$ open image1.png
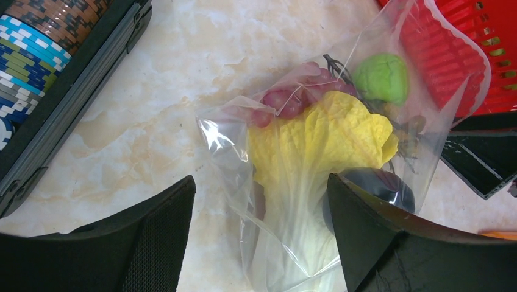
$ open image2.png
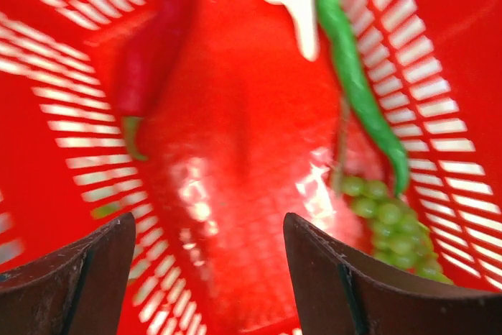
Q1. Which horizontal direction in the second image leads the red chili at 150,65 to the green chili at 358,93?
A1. right

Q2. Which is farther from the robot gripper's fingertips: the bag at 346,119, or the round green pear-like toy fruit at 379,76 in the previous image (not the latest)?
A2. the round green pear-like toy fruit

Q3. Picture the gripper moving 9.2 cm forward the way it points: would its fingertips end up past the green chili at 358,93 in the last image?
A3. nope

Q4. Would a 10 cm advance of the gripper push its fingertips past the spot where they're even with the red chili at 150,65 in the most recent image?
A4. nope

